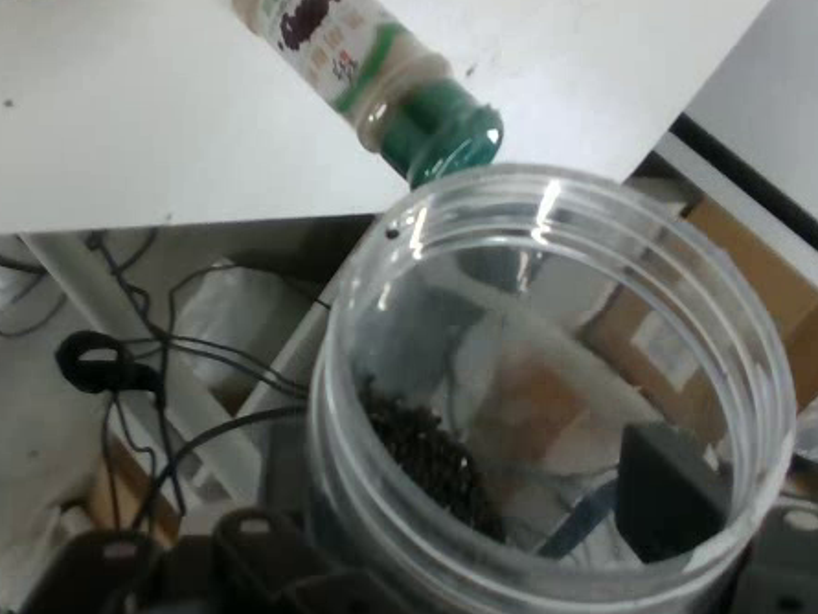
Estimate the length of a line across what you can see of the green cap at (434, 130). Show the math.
Physical size ~ 3.7 cm
Opposite edges: (381, 147), (495, 111)
Size in pixels = sqrt((495 - 381)**2 + (147 - 111)**2) = 120 px
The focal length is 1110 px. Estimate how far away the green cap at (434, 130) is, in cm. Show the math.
Distance from the camera = focal length * physical size / size in pixels = 1110 * 3.7 / 120 = 34.2 cm
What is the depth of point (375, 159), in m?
0.529
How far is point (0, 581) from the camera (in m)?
1.847
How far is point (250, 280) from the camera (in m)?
1.559
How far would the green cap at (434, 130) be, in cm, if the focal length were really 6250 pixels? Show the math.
Distance from the camera = focal length * physical size / size in pixels = 6250 * 3.7 / 120 = 192.7 cm
